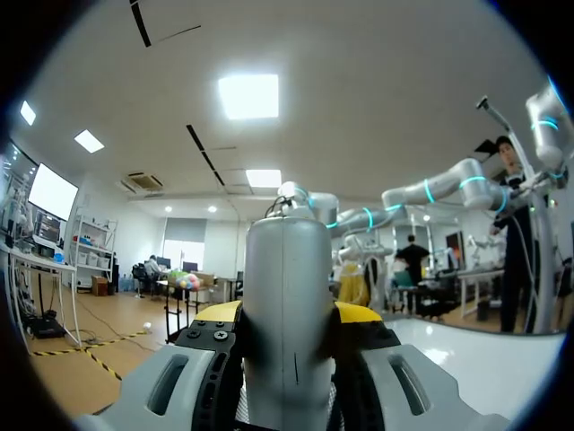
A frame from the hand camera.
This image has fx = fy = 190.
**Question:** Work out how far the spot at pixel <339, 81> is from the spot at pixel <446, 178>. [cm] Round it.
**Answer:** 154 cm or so.

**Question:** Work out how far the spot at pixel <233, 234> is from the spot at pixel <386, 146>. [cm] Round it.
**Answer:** 411 cm or so.

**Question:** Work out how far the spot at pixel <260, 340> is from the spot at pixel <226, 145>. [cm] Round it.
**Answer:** 277 cm or so.

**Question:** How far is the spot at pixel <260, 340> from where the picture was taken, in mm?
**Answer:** Roughly 77 mm from the viewpoint.

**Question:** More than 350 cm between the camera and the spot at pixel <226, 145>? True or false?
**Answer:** false

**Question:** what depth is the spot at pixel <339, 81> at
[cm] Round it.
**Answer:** Estimated at 146 cm.

